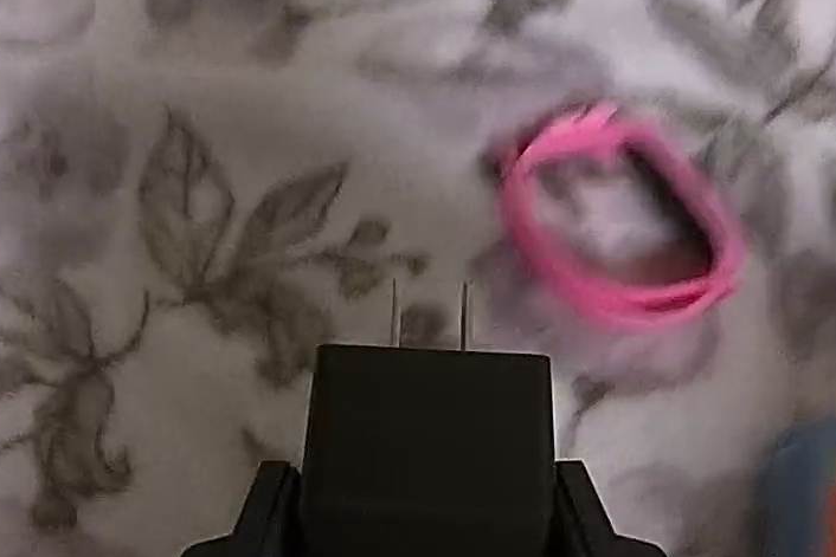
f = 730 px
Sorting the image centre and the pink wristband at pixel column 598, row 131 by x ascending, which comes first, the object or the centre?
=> the centre
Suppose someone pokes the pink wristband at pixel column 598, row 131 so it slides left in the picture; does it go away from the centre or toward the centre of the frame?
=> toward the centre
